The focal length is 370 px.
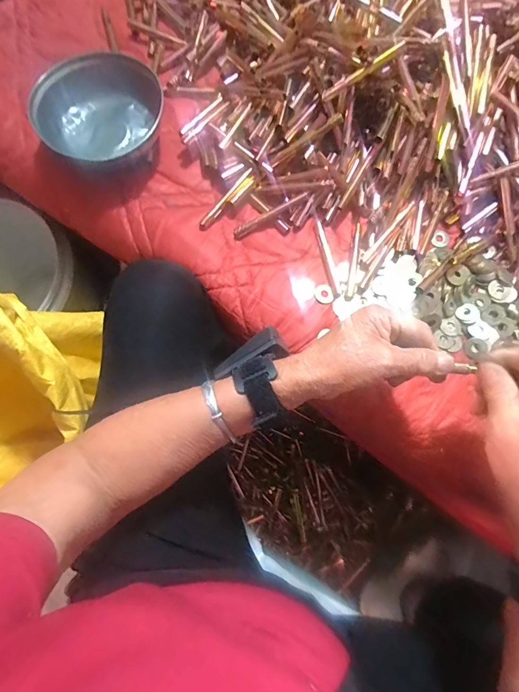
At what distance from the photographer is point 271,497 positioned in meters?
0.683

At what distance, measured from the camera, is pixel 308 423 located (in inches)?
30.45

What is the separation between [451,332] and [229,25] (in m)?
0.454

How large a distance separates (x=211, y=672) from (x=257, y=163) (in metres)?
0.455

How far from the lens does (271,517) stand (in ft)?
2.265

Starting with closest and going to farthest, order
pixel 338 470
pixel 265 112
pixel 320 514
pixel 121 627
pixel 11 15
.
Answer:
1. pixel 121 627
2. pixel 265 112
3. pixel 11 15
4. pixel 320 514
5. pixel 338 470

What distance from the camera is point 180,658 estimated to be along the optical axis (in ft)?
0.769

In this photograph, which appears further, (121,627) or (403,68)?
(403,68)

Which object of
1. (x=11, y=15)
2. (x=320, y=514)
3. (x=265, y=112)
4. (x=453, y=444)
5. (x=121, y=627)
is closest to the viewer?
(x=121, y=627)

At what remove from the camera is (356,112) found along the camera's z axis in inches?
16.64

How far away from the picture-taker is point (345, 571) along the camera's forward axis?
73.2 cm

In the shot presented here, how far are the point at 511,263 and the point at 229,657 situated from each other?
45.0 centimetres

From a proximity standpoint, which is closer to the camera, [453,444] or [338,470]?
[453,444]

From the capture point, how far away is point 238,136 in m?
0.419

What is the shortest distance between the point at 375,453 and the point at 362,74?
0.392 meters

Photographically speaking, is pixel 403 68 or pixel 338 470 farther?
pixel 338 470

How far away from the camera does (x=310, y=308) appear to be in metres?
0.402

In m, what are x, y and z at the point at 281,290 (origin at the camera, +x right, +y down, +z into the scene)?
(0.024, -0.061, 0.407)

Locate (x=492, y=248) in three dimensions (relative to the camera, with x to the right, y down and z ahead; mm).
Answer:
(262, -110, 420)

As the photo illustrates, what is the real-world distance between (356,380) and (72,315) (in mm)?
397

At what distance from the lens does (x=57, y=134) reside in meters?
0.428

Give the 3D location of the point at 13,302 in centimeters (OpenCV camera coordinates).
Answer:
(-28.6, -5.0, 43.4)

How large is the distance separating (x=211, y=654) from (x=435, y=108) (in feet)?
1.724
